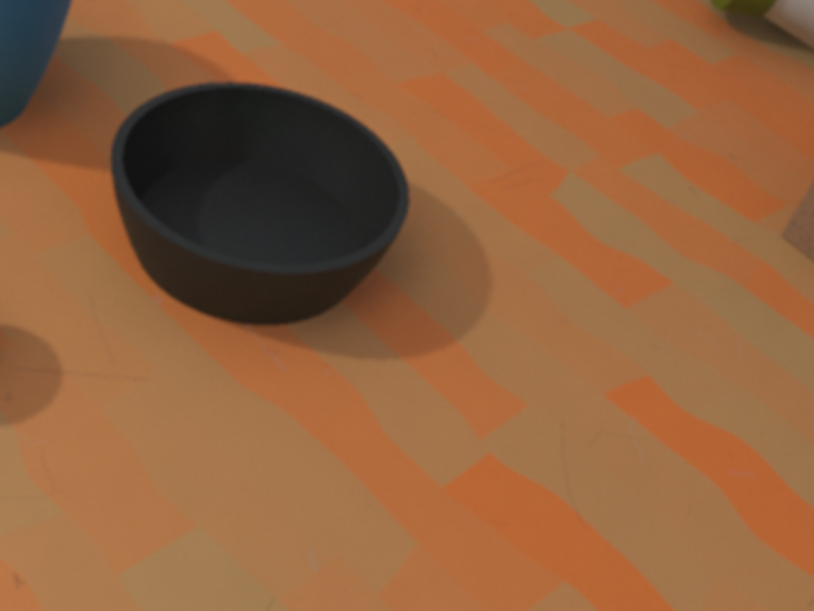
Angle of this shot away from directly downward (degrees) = 48
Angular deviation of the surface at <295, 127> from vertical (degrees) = 14
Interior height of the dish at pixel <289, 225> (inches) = 0.7
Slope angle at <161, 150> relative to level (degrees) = 72
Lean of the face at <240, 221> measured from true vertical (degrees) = 90
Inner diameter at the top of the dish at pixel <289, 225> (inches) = 2.3
